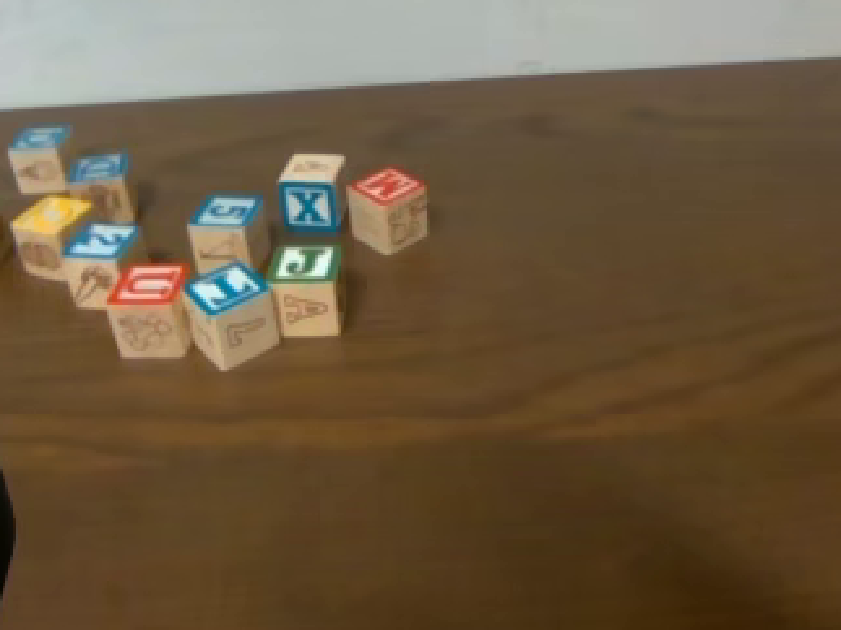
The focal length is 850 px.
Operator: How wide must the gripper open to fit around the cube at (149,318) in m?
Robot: 0.032 m.
